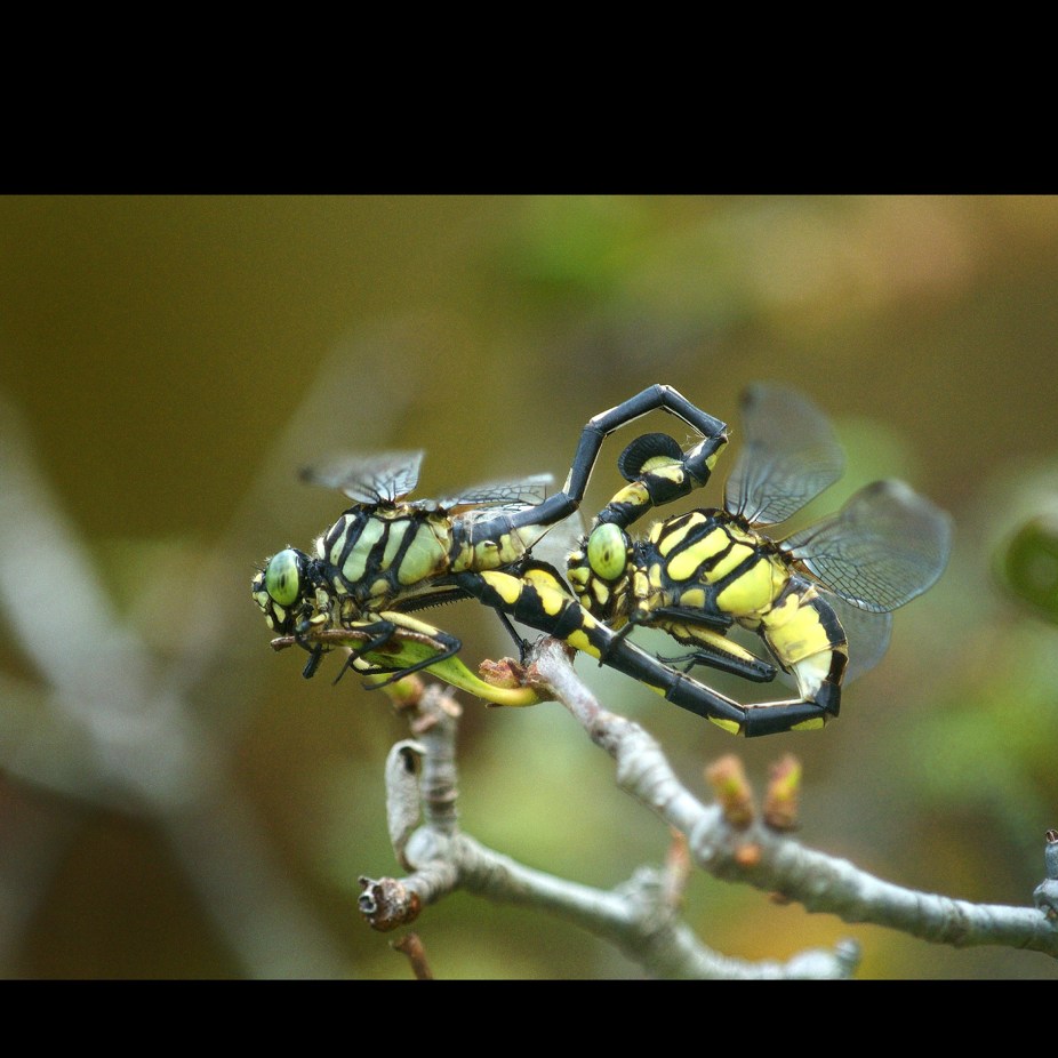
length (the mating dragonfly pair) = 0.077 m.
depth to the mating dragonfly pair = 0.193 m.
